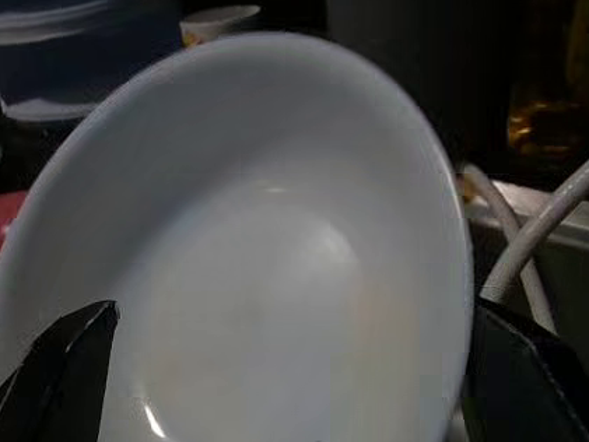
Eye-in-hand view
estimated depth of the point at (79, 430) = 8.1 cm
the point at (445, 242)-the point at (565, 418) closer to camera = the point at (565, 418)
which farther the point at (279, 81) or the point at (540, 315) = the point at (540, 315)
depth at the point at (175, 318) = 17.4 cm
the point at (79, 430) to the point at (445, 242) dist = 7.0 cm
